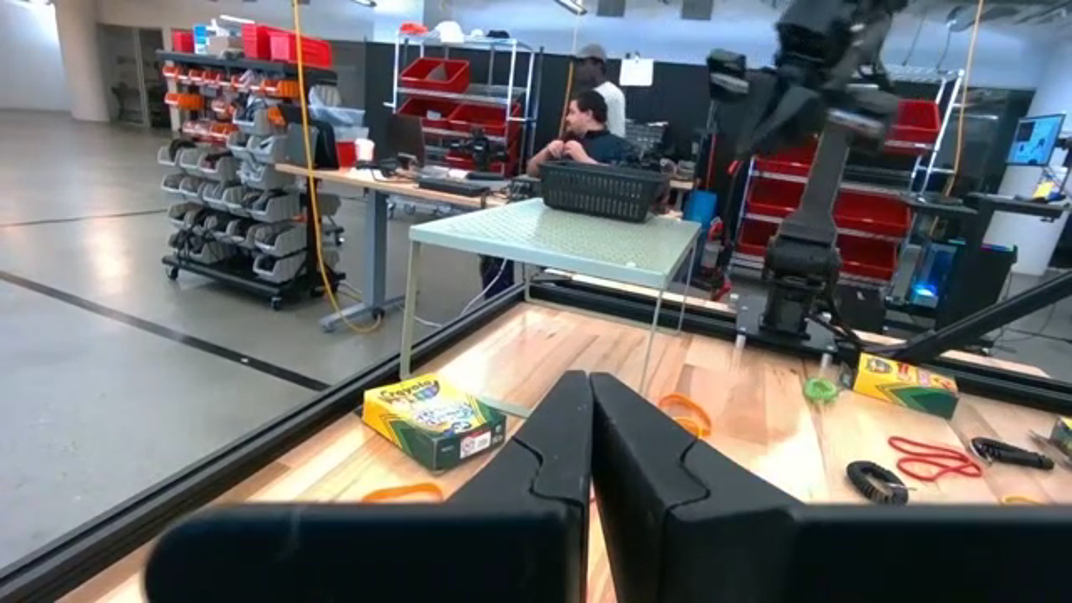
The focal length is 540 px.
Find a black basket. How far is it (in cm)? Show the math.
Location: (605, 191)
Endpoints: (541, 181), (657, 199)
Apparent size = sqrt((657 - 541)^2 + (199 - 181)^2) = 117 px
Actual size: about 14.1 cm
Distance from the camera = focal length * actual size / apparent size = 540 * 14.1 / 117 = 65.1 cm
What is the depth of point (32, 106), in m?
4.936
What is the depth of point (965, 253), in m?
3.118
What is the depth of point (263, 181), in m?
2.653
